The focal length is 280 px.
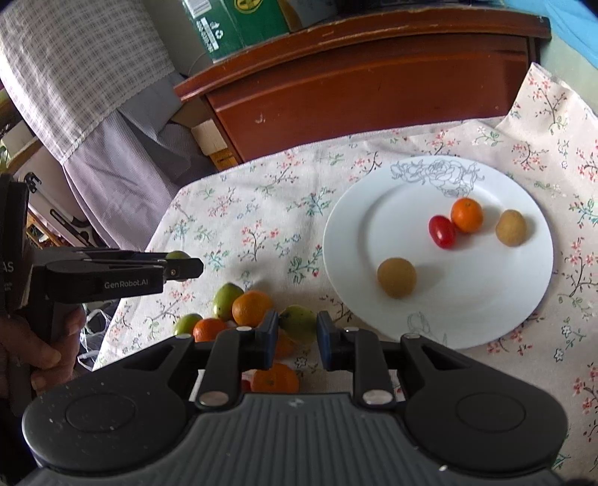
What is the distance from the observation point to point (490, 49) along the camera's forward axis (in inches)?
7.54

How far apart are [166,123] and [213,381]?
1.942ft

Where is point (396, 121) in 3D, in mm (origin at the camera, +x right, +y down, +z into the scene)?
(129, -164, 309)

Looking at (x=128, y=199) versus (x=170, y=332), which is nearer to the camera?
(x=170, y=332)

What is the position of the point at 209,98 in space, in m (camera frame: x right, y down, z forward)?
(-0.116, -0.209, 0.326)

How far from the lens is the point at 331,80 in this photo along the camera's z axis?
28.3 cm

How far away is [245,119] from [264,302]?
25.9 cm

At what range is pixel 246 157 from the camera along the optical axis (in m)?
0.398

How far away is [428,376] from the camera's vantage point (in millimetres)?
61

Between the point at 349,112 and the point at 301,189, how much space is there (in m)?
0.118

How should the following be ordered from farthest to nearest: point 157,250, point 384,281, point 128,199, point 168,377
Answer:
point 128,199, point 157,250, point 384,281, point 168,377

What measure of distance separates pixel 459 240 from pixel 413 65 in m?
0.206

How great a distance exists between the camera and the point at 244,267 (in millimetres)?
281

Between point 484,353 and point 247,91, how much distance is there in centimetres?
36.9

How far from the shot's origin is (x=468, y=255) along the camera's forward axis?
0.622ft

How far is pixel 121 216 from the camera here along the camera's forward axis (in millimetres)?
566

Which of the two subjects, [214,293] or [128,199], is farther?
[128,199]

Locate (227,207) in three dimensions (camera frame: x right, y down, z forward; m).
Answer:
(-0.091, -0.059, 0.365)

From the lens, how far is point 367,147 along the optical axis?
31.3cm

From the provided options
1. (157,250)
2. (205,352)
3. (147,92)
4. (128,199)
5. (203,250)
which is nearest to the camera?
(205,352)

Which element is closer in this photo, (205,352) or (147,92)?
(205,352)

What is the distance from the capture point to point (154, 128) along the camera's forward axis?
469 millimetres

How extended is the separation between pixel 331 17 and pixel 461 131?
303mm
